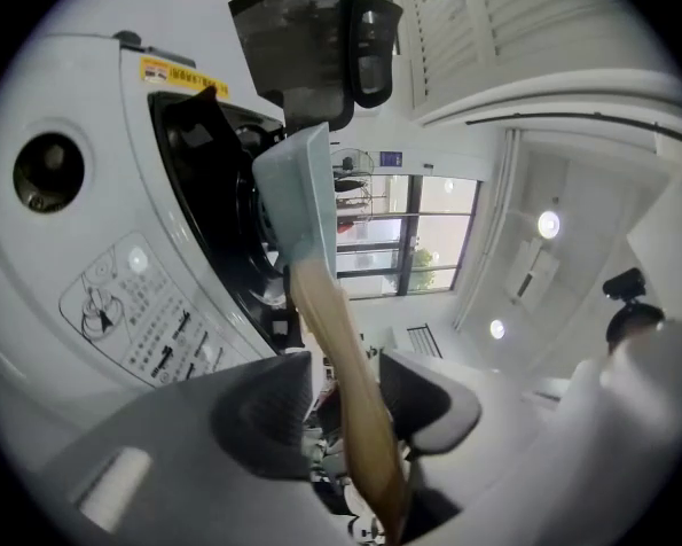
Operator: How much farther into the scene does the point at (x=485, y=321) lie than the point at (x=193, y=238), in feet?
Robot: By about 13.8ft.
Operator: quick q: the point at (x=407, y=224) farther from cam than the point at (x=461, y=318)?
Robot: No.
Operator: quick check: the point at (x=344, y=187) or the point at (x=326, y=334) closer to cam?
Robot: Looks like the point at (x=326, y=334).
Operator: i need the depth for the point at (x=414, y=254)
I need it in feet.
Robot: Depth: 14.4ft.
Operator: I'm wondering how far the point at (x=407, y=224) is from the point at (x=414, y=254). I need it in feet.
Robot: That's roughly 3.0ft.
